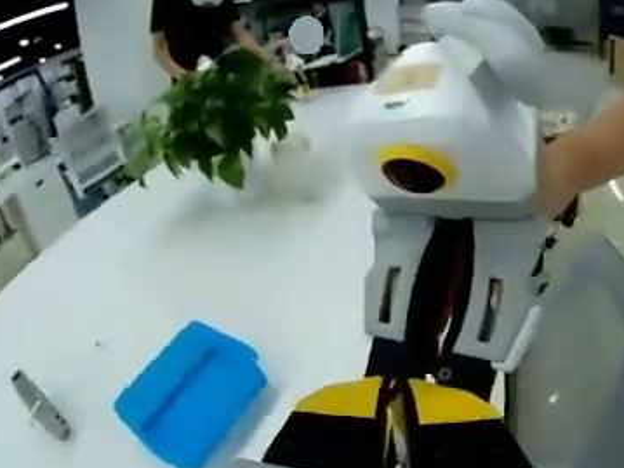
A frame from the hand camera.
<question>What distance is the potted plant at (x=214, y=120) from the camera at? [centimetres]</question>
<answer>roughly 64.7 cm</answer>
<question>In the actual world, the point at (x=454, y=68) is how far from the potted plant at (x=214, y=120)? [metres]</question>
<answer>roughly 0.613 m</answer>
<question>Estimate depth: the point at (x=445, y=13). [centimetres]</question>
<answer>roughly 10.2 cm</answer>
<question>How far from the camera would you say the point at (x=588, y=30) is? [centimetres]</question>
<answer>roughly 385.5 cm</answer>
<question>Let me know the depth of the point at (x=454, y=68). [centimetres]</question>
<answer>roughly 10.0 cm</answer>
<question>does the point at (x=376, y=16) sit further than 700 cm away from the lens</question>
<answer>no</answer>
